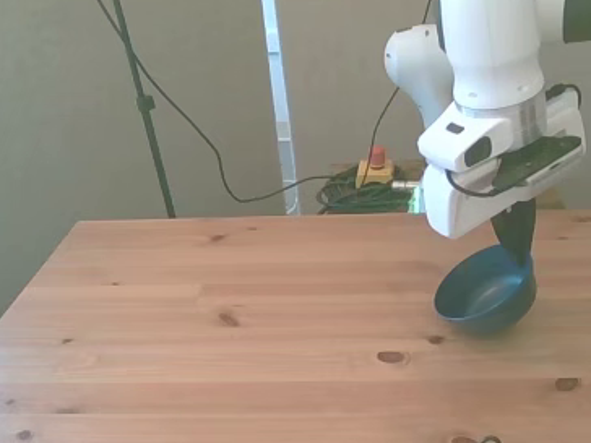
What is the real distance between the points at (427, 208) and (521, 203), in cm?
11.4
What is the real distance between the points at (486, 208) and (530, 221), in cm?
8.2
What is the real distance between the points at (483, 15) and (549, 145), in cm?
18.4
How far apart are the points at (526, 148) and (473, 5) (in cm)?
15.7
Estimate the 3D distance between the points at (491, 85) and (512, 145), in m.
0.063
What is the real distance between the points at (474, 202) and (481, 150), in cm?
6.3
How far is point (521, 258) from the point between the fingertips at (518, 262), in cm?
1.7
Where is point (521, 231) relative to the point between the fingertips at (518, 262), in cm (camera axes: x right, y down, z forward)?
-0.5, -3.5, -3.6
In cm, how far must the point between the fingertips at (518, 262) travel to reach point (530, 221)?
5.9
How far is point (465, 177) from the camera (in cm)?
61.1
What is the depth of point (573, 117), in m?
0.667
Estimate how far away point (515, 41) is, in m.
0.551
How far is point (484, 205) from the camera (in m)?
0.653
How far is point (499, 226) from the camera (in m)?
0.710
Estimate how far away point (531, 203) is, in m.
0.700
